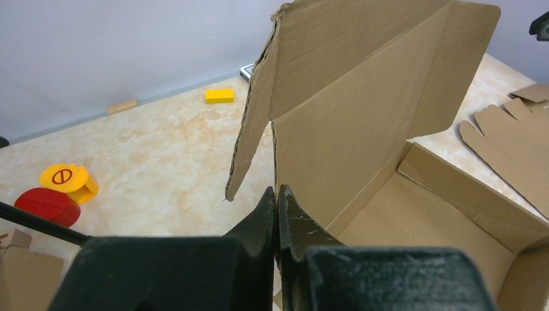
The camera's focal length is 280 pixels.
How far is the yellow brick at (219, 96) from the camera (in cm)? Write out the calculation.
Physical size ≈ 5.0 cm
Opposite edges: (205, 96), (233, 96)
Size in pixels = 233 − 205 = 28 px
Depth = focal length × physical size ÷ size in pixels = 280 × 5.0 ÷ 28 = 50.0 cm
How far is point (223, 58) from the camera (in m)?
0.556
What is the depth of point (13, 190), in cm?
38.6
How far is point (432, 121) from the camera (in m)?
0.357
